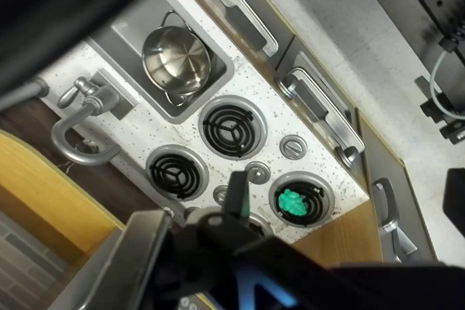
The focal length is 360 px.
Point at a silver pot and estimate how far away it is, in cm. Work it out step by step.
Position in the image: (177, 61)
Endpoints: (152, 32), (199, 88)
Span in pixels = sqrt((199 - 152)^2 + (88 - 32)^2) = 73 px
Real span: about 12.9 cm
Depth = focal length * real span / span in pixels = 360 * 12.9 / 73 = 63.6 cm
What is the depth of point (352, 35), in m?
1.15
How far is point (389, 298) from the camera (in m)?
0.08
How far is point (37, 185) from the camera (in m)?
0.55
